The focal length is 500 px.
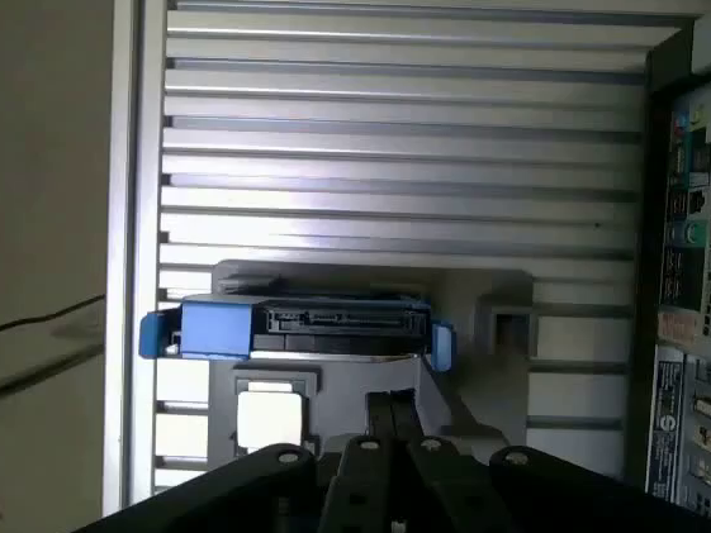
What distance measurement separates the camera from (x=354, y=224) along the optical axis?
340mm

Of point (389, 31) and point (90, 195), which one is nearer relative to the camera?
point (389, 31)

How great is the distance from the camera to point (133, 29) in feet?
1.11

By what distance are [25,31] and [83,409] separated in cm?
90.5

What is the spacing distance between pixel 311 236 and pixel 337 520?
266 millimetres

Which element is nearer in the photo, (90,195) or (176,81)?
(176,81)

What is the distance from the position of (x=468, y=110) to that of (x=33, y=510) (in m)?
1.35

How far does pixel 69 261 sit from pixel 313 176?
1.04 m

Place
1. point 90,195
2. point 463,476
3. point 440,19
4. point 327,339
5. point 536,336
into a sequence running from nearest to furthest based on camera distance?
1. point 463,476
2. point 327,339
3. point 536,336
4. point 440,19
5. point 90,195

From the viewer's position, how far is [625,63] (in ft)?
1.11

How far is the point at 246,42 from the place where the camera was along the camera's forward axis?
1.111 feet

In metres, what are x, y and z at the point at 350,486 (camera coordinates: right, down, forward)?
(-0.001, 0.042, 0.096)

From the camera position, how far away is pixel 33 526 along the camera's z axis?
1163 millimetres

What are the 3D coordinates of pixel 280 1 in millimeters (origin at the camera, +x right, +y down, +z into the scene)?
(-51, -181, 337)

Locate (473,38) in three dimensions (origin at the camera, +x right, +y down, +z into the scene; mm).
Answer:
(80, -154, 337)

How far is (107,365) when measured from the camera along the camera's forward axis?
342mm

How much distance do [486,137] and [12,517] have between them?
1394 mm

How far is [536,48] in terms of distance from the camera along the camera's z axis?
1.108 ft

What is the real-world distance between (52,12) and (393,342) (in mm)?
1364

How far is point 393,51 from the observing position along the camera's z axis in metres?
0.34

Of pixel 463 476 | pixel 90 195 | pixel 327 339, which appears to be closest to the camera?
pixel 463 476

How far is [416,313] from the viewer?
0.20m

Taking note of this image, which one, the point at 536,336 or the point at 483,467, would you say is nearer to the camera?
the point at 483,467
